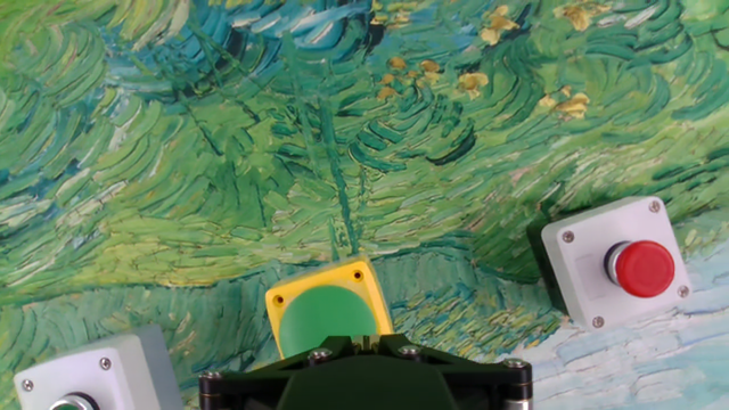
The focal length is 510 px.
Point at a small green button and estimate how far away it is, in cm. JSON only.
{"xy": [327, 312], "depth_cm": 31.7}
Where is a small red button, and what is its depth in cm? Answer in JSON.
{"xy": [644, 263], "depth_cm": 30.7}
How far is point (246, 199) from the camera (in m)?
0.401
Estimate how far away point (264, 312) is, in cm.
40.3
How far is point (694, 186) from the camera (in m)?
0.399
